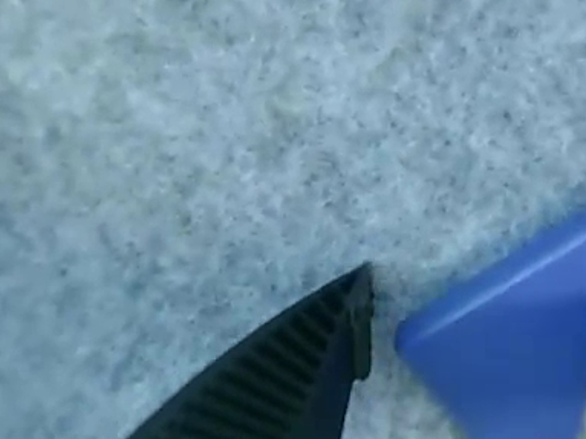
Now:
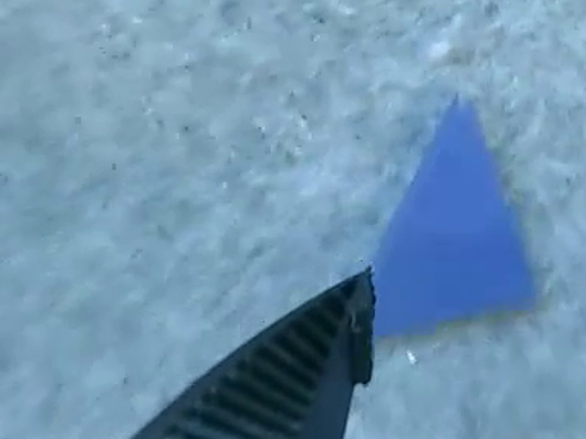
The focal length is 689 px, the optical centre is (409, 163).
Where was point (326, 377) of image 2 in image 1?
on the gripper
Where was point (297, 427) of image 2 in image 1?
on the gripper
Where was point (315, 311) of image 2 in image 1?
on the gripper
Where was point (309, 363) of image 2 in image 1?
on the gripper
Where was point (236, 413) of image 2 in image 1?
on the gripper
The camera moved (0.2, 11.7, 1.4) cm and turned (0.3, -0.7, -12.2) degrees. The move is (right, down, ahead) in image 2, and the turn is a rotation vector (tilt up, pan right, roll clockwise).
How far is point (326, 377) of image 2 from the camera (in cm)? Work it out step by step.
Match in image 1: it moves with the camera, so can't triangulate
Depth by eye ≈ 10.1 cm
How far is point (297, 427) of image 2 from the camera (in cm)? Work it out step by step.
Match in image 1: it moves with the camera, so can't triangulate
Depth by eye ≈ 8.8 cm
